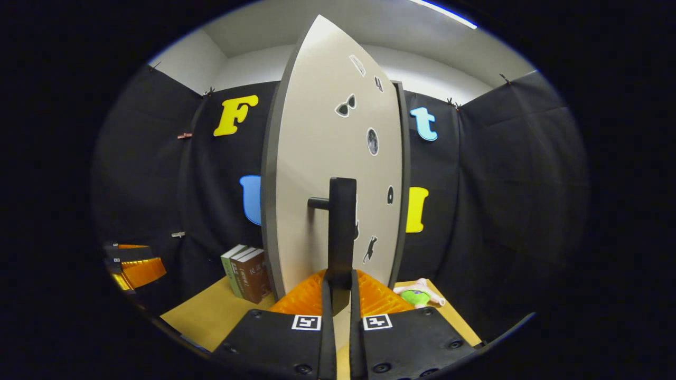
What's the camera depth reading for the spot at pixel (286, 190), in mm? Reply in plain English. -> 129mm, roughly.
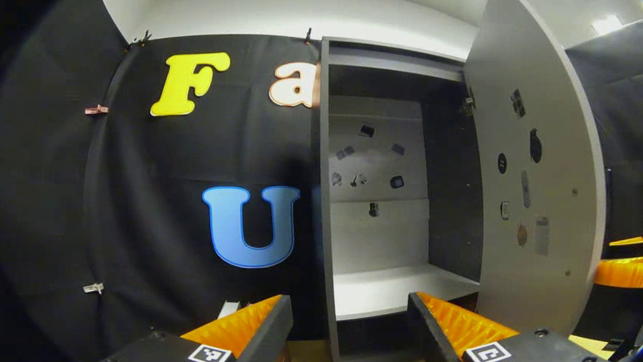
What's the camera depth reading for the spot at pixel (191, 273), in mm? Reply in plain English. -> 728mm, roughly.
